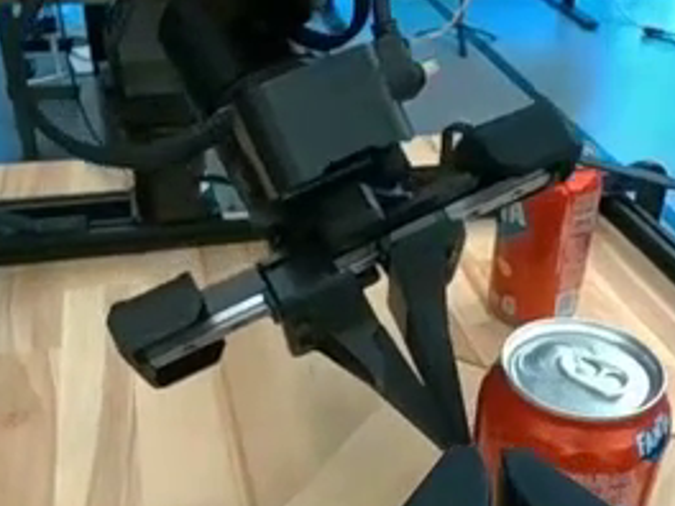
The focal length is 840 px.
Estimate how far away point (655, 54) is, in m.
4.216
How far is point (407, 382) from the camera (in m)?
0.303
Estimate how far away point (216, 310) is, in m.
0.305
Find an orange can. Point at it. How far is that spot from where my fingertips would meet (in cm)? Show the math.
Where the fingertips would meet: at (504, 496), depth ≈ 10.9 cm
Orange can: at (548, 223), depth ≈ 53.9 cm
Forward = object depth - fingertip depth = 53.9 - 10.9 = 43.0 cm
Right of the fingertips ≈ 7.0 cm
Down from the fingertips ≈ -10.2 cm
Total distance = √(forward² + right² + down²) = √(43.0² + 7.0² + (-10.2)²) = 44.7 cm
